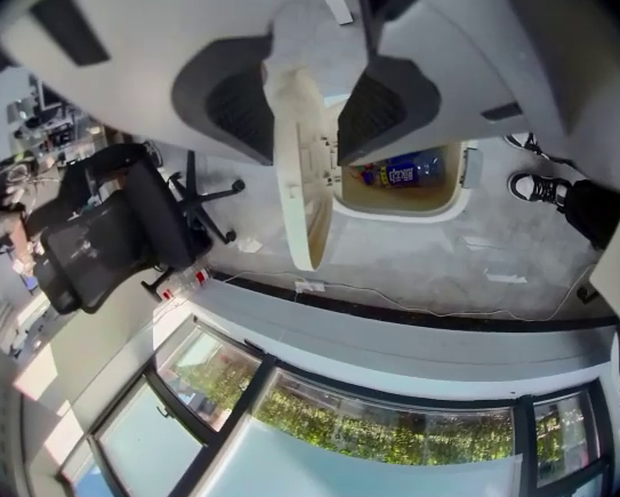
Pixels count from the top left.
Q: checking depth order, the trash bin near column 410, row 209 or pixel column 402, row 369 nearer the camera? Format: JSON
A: {"answer": "trash bin near column 410, row 209"}
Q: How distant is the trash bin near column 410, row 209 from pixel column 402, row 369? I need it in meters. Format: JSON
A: {"answer_m": 0.73}
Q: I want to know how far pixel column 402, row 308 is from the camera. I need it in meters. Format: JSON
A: {"answer_m": 0.88}
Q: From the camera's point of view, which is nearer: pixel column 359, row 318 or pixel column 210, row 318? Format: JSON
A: {"answer": "pixel column 359, row 318"}
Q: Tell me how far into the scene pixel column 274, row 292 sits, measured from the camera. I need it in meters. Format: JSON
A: {"answer_m": 1.14}
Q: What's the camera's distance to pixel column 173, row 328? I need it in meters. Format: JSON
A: {"answer_m": 1.13}
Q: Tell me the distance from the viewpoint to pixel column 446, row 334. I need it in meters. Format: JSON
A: {"answer_m": 0.70}
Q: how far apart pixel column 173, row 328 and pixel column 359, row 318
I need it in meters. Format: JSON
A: {"answer_m": 1.46}
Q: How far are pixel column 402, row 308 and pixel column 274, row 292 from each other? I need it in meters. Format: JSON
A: {"answer_m": 0.81}
